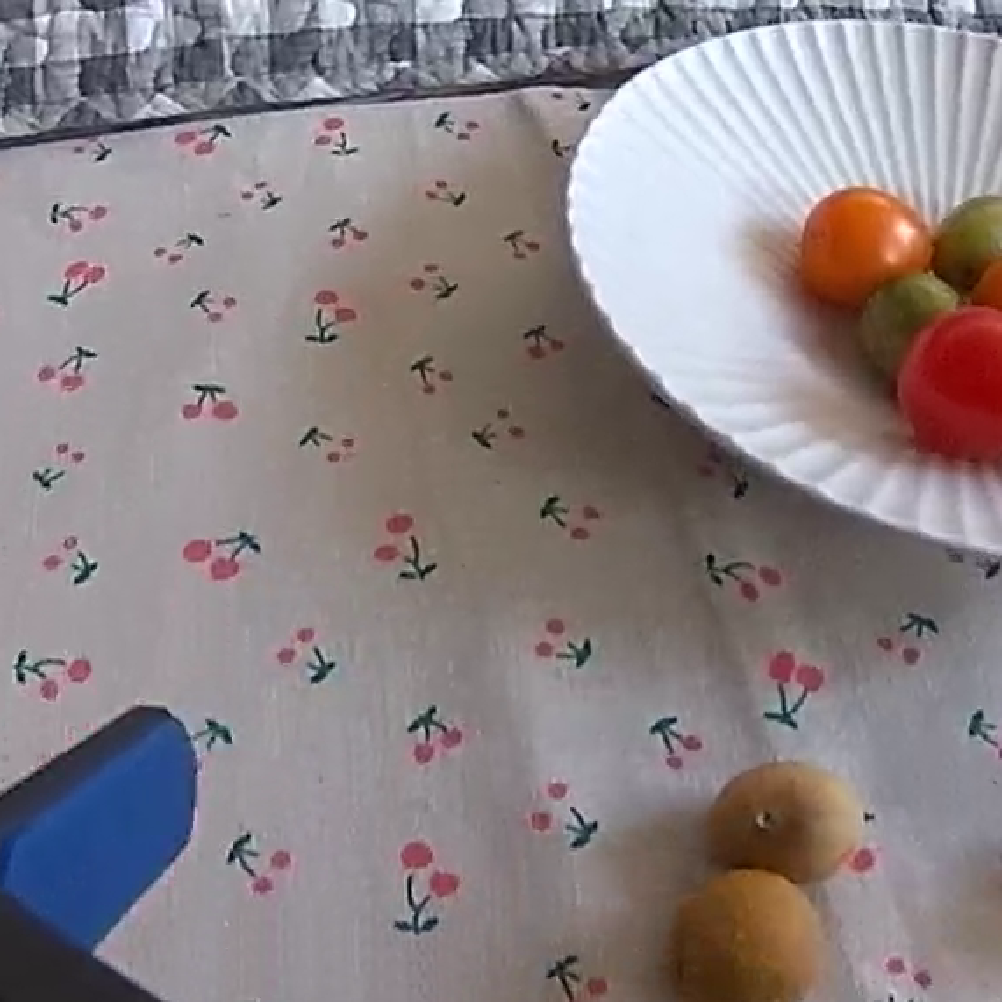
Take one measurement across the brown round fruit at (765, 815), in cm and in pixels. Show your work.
True size ≈ 2.8 cm
Opposite edges: (713, 804), (861, 836)
Size in pixels = √((861 - 713)² + (836 - 804)²) = 151 px
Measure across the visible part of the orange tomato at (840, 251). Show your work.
True size ≈ 3.6 cm
Opposite edges: (799, 276), (913, 210)
Size in pixels = √((913 - 799)² + (276 - 210)²) = 132 px
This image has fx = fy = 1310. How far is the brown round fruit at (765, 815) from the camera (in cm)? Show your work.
Distance from the camera = focal length · true size / size in pixels = 1310 · 2.8 / 151 = 24.3 cm
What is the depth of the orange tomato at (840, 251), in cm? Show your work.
Distance from the camera = focal length · true size / size in pixels = 1310 · 3.6 / 132 = 35.7 cm
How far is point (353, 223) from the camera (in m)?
0.369
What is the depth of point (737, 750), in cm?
26.3
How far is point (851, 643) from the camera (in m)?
0.283
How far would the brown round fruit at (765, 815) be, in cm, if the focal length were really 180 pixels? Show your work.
Distance from the camera = focal length · true size / size in pixels = 180 · 2.8 / 151 = 3.3 cm
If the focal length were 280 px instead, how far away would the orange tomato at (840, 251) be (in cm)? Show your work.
Distance from the camera = focal length · true size / size in pixels = 280 · 3.6 / 132 = 7.6 cm
